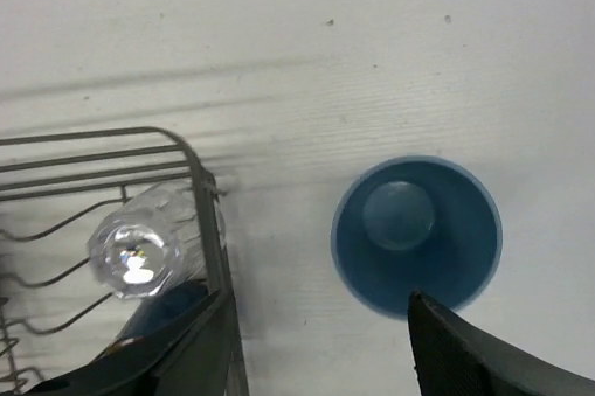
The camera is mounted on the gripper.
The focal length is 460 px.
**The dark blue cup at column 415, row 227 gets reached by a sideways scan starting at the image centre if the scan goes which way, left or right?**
right

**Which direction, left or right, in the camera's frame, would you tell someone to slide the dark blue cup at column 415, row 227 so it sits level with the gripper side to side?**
left

